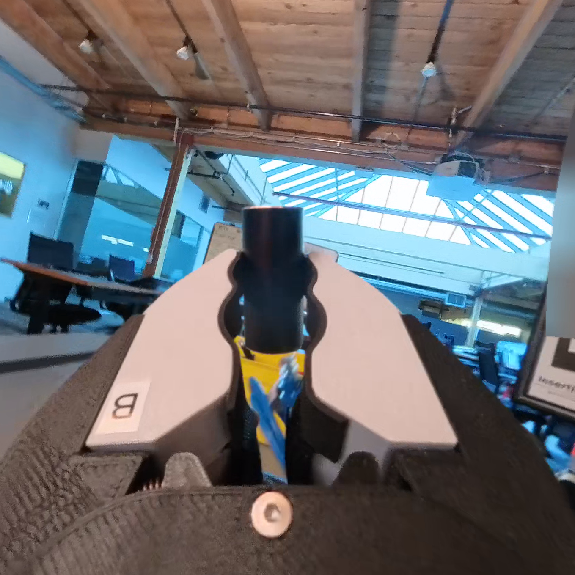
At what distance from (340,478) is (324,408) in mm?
14

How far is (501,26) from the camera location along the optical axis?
2719 mm

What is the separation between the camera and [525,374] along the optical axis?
70.4 centimetres

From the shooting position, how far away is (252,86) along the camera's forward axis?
3.859 meters

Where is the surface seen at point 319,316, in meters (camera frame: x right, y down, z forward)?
(0.009, 0.008, 0.097)

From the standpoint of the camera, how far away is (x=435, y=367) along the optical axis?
7.9 cm

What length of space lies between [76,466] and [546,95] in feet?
14.782

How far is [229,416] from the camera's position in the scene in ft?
0.232

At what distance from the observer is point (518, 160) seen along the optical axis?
157.84 inches

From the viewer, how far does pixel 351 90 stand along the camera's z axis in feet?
12.794

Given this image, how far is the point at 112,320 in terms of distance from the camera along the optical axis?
4.566 meters

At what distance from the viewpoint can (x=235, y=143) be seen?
15.790 feet

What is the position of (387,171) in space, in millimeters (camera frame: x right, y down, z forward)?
(1299, -1521, 4481)

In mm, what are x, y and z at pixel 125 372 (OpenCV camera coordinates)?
(-37, 19, 76)

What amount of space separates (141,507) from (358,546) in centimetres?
3.1
